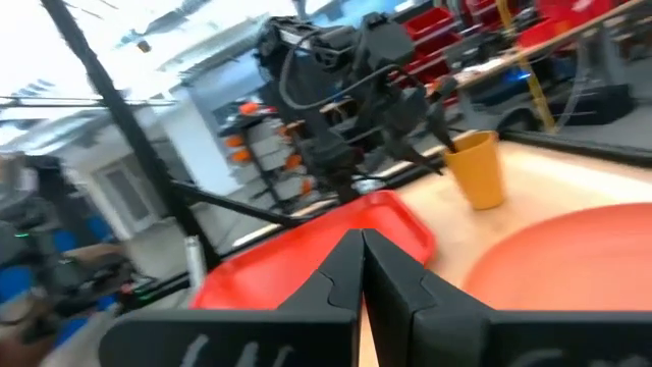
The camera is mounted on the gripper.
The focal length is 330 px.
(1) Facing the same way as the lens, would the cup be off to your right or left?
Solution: right
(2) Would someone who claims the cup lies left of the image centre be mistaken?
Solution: yes
